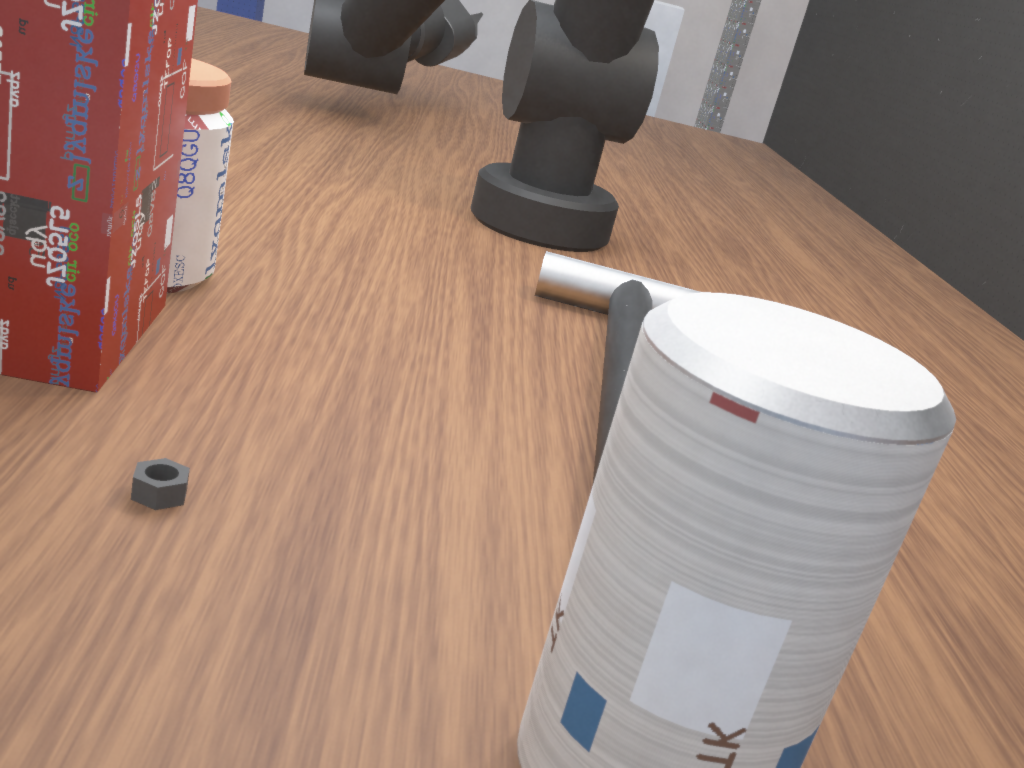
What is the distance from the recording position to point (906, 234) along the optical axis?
1.022 metres

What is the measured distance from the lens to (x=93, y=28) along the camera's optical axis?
1.065 feet

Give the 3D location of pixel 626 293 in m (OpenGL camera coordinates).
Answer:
(0.064, 0.050, -0.567)

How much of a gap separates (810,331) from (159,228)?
0.963 ft

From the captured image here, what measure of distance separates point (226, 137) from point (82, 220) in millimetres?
130

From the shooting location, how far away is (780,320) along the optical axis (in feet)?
0.741

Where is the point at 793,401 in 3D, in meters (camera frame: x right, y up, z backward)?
(0.051, -0.003, -0.185)

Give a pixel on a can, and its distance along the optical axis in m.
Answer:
(732,539), 0.195 m

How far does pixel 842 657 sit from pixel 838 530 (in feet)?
0.124

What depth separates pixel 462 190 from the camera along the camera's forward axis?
807 millimetres

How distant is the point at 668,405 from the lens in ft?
0.651

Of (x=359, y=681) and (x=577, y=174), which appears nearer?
(x=359, y=681)

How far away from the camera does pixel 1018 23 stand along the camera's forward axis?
0.894 m

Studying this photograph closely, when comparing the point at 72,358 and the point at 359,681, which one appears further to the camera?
the point at 72,358

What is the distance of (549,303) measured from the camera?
1.960 feet

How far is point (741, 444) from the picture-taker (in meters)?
0.189

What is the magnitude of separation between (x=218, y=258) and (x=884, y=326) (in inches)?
18.23

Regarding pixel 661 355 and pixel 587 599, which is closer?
pixel 661 355
